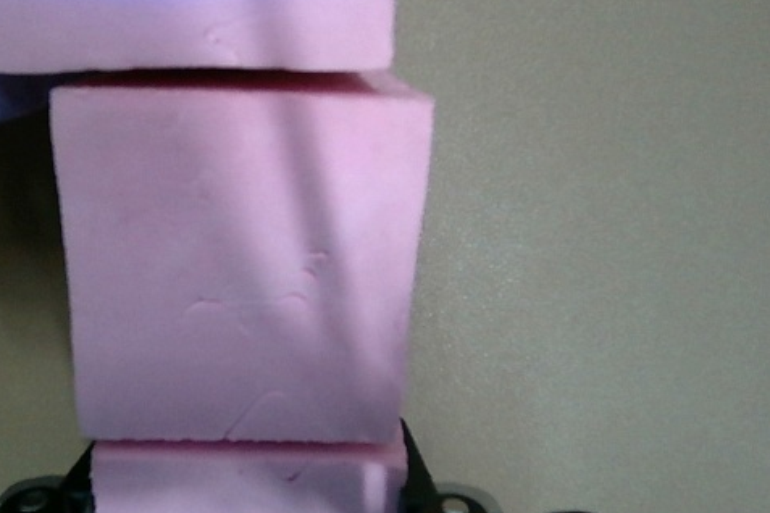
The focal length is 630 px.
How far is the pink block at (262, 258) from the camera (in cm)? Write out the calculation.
Real size: about 5.7 cm
Endpoints: (66, 258), (414, 258)
Size in pixels = 414 - 66 = 348 px
Depth = focal length * real size / size in pixels = 630 * 5.7 / 348 = 10.3 cm
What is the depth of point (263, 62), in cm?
9.3
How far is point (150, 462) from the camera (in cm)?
11.5
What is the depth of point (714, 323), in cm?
17.6
